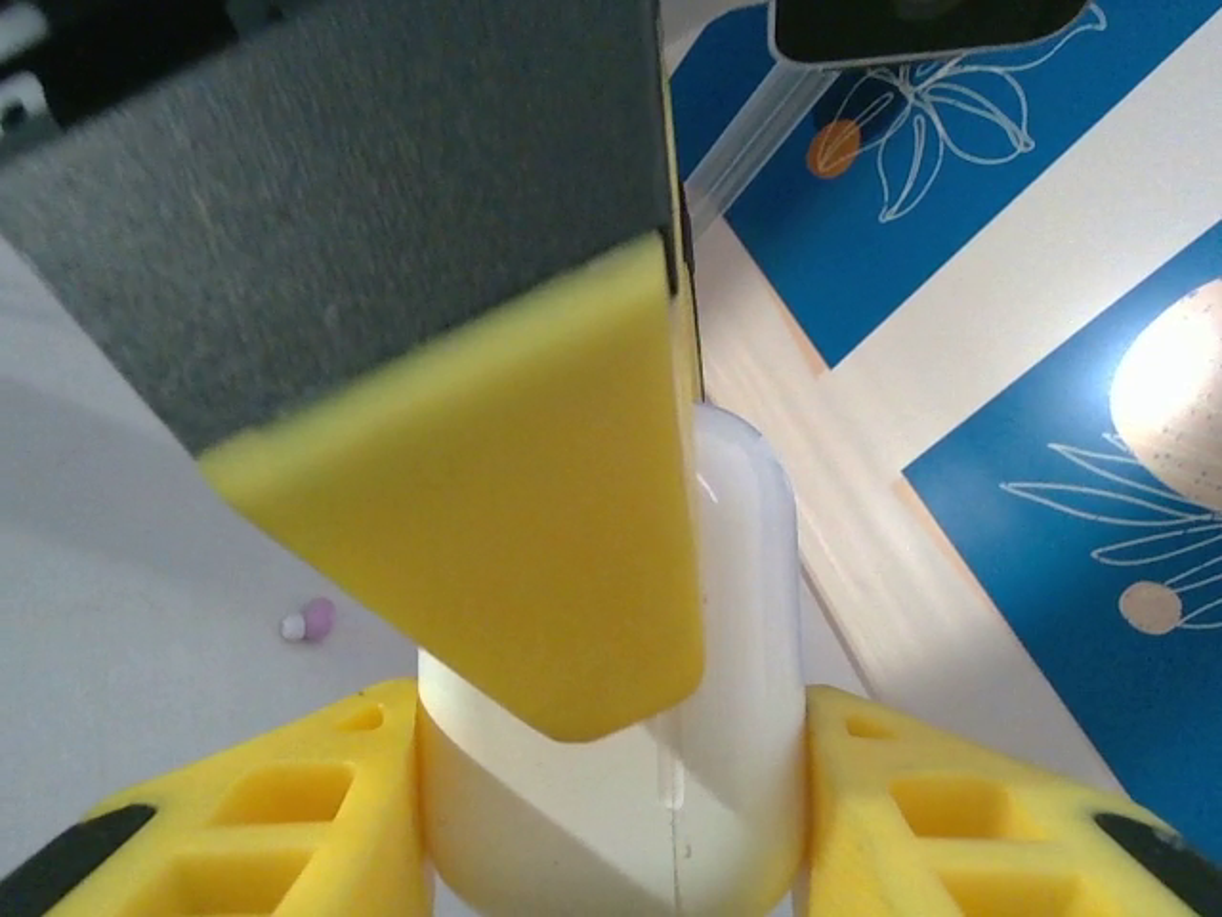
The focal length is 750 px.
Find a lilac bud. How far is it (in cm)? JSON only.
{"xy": [308, 623], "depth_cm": 36.5}
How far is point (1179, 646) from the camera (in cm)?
50.2
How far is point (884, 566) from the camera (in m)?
0.66
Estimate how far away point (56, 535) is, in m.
0.33
